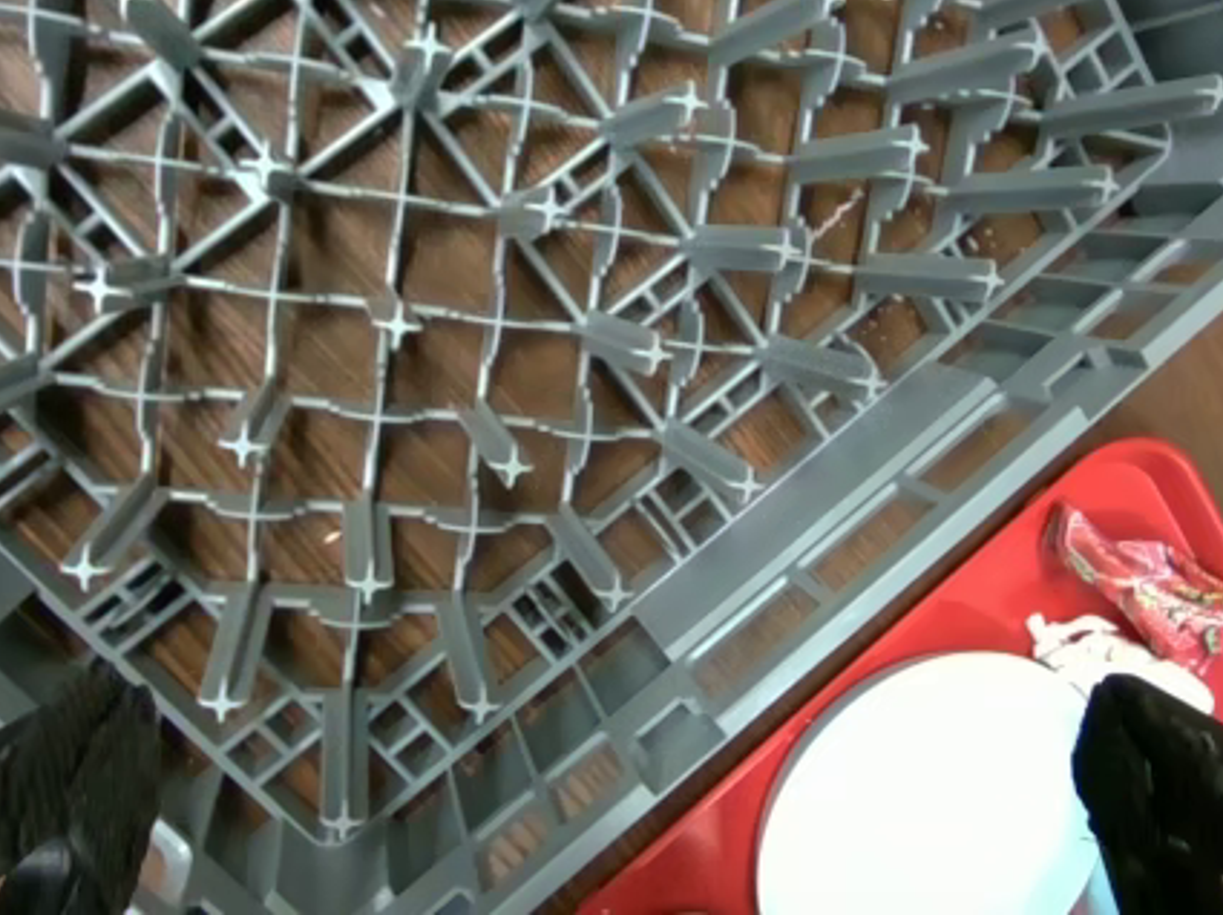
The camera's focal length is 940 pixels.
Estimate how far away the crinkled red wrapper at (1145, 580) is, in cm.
45.3
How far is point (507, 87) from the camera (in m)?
0.333
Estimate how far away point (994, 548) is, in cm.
42.5
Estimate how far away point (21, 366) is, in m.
0.293
